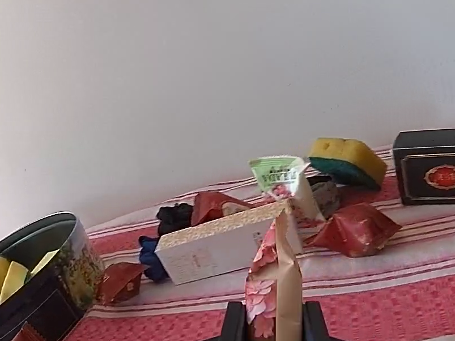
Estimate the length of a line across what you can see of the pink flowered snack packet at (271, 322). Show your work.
Physical span: about 1.7 cm
Edges: (247, 322), (301, 322)
Span in the image = 301 - 247 = 54 px
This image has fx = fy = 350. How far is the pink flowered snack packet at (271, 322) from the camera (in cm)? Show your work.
Distance from the camera = focal length * physical span / span in the image = 350 * 1.7 / 54 = 11.0 cm
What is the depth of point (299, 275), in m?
0.12
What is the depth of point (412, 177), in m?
0.28
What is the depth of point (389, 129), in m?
0.44
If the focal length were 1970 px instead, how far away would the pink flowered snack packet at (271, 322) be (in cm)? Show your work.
Distance from the camera = focal length * physical span / span in the image = 1970 * 1.7 / 54 = 62.0 cm
